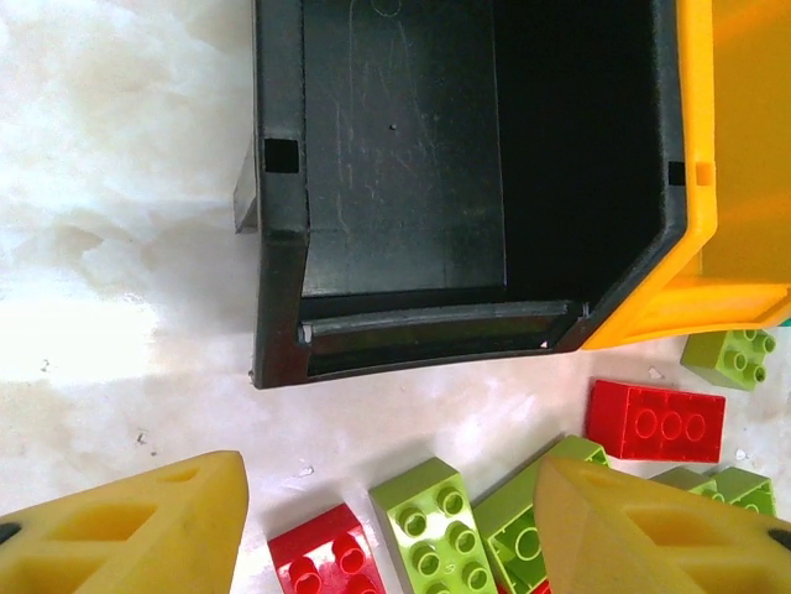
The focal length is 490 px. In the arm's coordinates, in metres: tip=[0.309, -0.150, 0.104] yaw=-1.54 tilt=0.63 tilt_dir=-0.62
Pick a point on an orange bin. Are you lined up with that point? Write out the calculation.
Orange bin: at (743, 210)
Spot straight below the gripper: (290, 402)
Error right in the image ≈ 0.203 m
Error up in the image ≈ 0.082 m
Image right, in the arm's axes = (cos(yaw), sin(yaw)) = (cos(-1.54), sin(-1.54)) = (0.031, -1.000)
Image up, in the arm's axes = (-sin(yaw), cos(yaw)) = (1.000, 0.031)
Move = error right · image right + error up · image up = 0.203 · (0.031, -1.000) + 0.082 · (1.000, 0.031) = (0.088, -0.200) m
Goal = tip + move = (0.309, -0.150) + (0.088, -0.200) = (0.397, -0.350) m
Distance to move = √(0.088² + (-0.200)²) = 0.219 m
Lined up (within 0.02 m)? 0.219 ≥ 0.02, so no
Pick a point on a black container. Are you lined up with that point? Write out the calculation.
Black container: at (467, 163)
Spot straight below the gripper: (290, 402)
Error right in the image ≈ 0.070 m
Error up in the image ≈ 0.095 m
Image right, in the arm's axes = (cos(yaw), sin(yaw)) = (cos(-1.54), sin(-1.54)) = (0.031, -1.000)
Image up, in the arm's axes = (-sin(yaw), cos(yaw)) = (1.000, 0.031)
Move = error right · image right + error up · image up = 0.070 · (0.031, -1.000) + 0.095 · (1.000, 0.031) = (0.097, -0.067) m
Goal = tip + move = (0.309, -0.150) + (0.097, -0.067) = (0.406, -0.217) m
Distance to move = √(0.097² + (-0.067)²) = 0.118 m
Lined up (within 0.02 m)? 0.118 ≥ 0.02, so no
